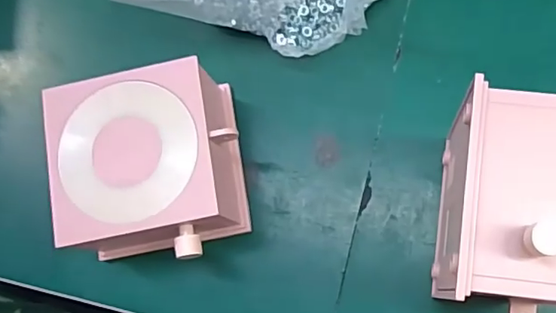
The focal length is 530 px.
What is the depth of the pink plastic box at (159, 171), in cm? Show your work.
Endpoints: (46, 156), (241, 156)
Actual size ≈ 12.9 cm
Apparent size = 241 - 46 = 195 px
Distance from the camera = focal length × actual size / apparent size = 530 × 12.9 / 195 = 35.1 cm
